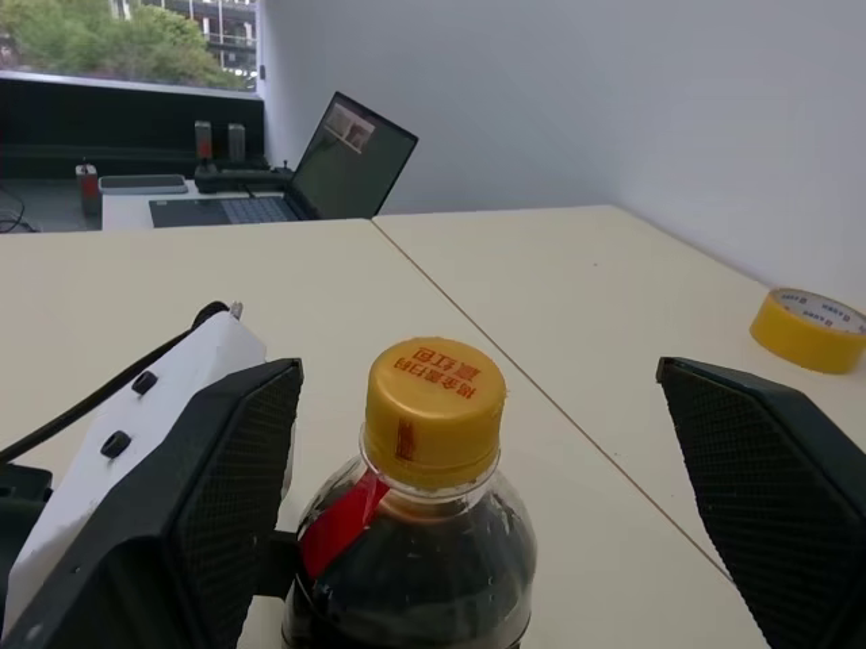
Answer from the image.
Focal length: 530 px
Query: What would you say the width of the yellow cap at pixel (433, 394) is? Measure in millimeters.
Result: 26 millimeters
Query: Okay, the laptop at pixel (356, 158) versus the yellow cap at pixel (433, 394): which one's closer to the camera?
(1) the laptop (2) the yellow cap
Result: 2
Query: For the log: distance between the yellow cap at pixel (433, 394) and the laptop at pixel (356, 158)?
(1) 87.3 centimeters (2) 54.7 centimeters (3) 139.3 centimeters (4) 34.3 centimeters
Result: 1
